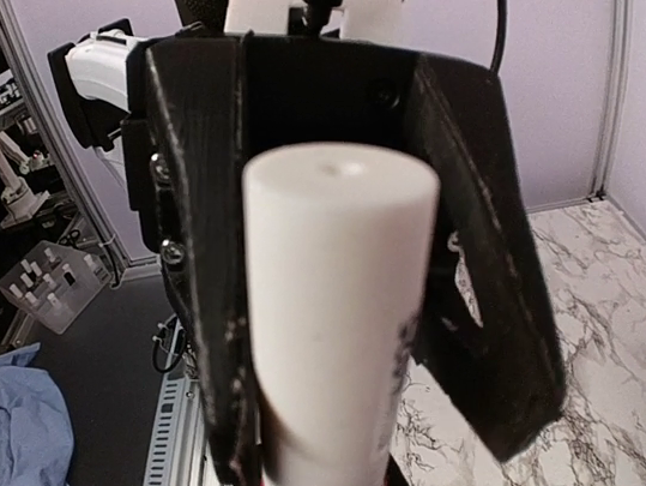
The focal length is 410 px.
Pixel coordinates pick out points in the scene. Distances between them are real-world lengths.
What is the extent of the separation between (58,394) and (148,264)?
0.320 m

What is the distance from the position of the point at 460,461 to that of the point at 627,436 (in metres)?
0.214

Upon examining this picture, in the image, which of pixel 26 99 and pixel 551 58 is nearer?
pixel 26 99

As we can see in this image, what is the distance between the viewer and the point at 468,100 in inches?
3.33

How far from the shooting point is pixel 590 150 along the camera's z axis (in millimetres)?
715

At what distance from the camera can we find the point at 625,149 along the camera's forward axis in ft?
2.135

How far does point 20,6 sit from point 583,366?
1.002 m

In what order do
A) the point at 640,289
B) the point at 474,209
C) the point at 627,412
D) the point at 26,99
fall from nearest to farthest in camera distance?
the point at 474,209 < the point at 627,412 < the point at 640,289 < the point at 26,99

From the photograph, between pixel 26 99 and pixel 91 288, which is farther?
pixel 91 288

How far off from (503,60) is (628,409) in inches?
22.12

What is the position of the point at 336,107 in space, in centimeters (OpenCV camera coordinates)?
(0.3, -3.3, 9.8)

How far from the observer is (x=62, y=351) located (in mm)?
637

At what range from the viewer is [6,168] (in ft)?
3.331

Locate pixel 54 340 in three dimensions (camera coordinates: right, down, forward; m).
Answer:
(-0.514, 0.184, 0.663)

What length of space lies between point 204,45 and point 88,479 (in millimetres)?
590

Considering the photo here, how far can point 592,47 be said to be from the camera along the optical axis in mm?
591

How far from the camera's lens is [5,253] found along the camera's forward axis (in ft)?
8.169

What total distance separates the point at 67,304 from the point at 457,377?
803 mm

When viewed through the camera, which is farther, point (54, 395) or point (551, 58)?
point (551, 58)

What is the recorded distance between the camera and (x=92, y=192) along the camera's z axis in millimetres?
704

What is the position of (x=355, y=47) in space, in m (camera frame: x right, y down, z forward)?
(0.008, -0.047, 0.092)

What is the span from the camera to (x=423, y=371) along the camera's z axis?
0.507 m

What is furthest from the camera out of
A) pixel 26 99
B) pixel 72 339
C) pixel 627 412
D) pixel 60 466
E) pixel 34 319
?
pixel 34 319
